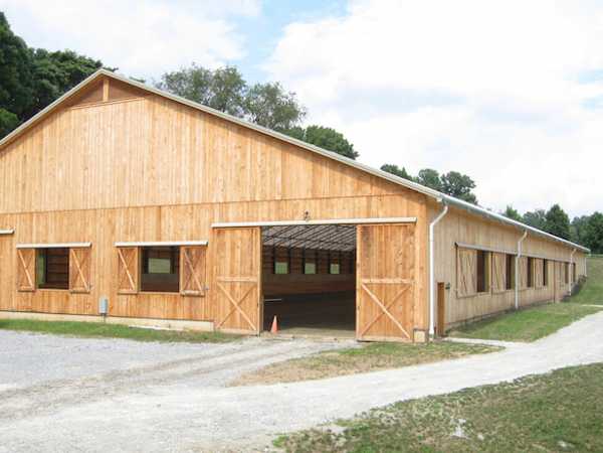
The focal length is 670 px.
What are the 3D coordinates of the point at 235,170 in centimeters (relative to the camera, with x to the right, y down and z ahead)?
(-179, -151, 1833)

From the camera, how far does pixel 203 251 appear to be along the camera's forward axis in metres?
18.6

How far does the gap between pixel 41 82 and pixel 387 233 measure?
33.0 m

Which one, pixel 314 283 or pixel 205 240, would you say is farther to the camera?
pixel 314 283

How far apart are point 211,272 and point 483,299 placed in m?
8.41

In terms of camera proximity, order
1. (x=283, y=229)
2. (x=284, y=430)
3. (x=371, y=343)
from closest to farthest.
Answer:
1. (x=284, y=430)
2. (x=371, y=343)
3. (x=283, y=229)

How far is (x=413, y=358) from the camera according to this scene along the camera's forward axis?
44.1 feet

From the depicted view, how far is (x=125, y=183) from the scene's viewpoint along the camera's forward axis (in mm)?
20094

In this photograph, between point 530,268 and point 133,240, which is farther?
point 530,268

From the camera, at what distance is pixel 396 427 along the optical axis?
796cm

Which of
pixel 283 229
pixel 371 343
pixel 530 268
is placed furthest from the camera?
pixel 530 268

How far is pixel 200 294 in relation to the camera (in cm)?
1858

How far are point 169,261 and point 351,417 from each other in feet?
63.8

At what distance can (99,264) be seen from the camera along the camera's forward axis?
20.3m

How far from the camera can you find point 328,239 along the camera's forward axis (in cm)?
3122

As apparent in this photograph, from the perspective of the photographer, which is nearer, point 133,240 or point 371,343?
point 371,343

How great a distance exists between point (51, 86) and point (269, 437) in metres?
40.3

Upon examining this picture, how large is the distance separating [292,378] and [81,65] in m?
39.3

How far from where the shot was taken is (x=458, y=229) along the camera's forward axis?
18.2 meters

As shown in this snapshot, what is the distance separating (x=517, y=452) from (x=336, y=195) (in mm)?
9871

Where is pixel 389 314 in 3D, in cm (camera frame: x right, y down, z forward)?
(208, 208, 1594)

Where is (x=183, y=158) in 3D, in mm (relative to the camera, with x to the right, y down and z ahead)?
(-3360, -1930, 19203)

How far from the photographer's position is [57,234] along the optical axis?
21125 millimetres
